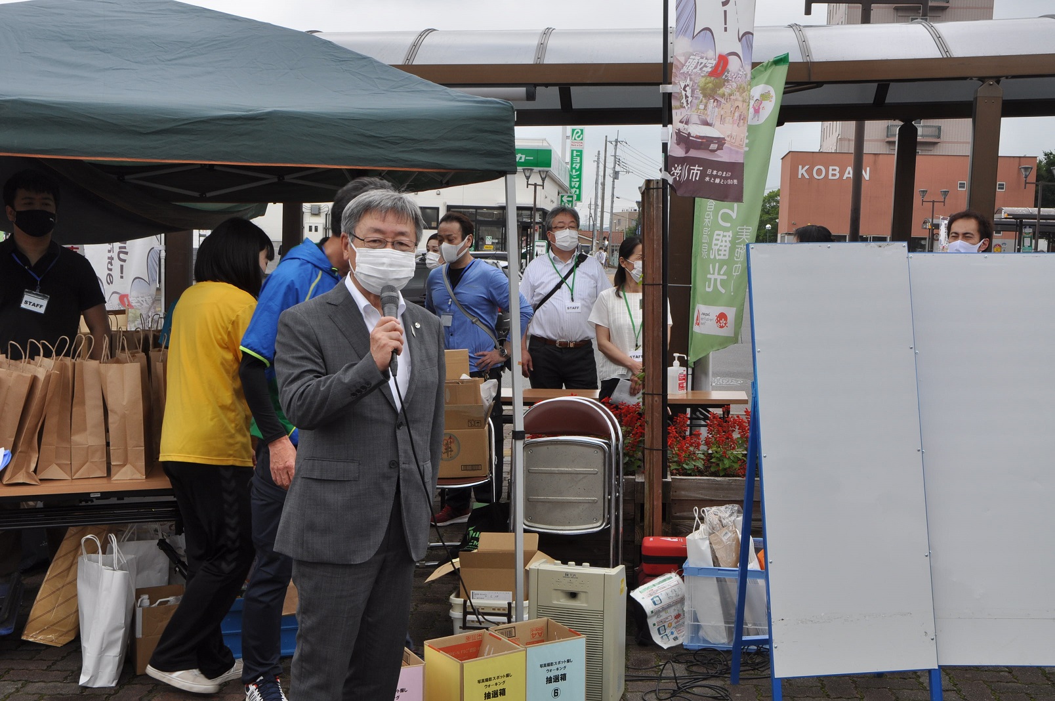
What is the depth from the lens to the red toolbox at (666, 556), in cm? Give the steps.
Opposite edges: (641, 556), (686, 556)
Real size across the view ≈ 24.0 cm
Size in the image = 686 - 641 = 45 px
Focal length ≈ 890 px
Depth = focal length × real size / size in the image = 890 × 24.0 / 45 = 474.7 cm
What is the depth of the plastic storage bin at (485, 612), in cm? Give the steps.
Opposite edges: (449, 614), (513, 602)
Real size across the view ≈ 31.1 cm
Size in the image = √((513 - 449)² + (614 - 602)²) = 65 px
Depth = focal length × real size / size in the image = 890 × 31.1 / 65 = 425.8 cm
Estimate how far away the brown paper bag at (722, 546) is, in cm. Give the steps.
Opposite edges: (725, 526), (725, 567)
Real size across the view ≈ 20.5 cm
Size in the image = 567 - 526 = 41 px
Depth = focal length × real size / size in the image = 890 × 20.5 / 41 = 445.0 cm
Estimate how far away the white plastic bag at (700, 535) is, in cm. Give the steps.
Opposite edges: (694, 507), (704, 567)
Real size across the view ≈ 30.5 cm
Size in the image = √((704 - 694)² + (567 - 507)²) = 61 px
Depth = focal length × real size / size in the image = 890 × 30.5 / 61 = 445.0 cm
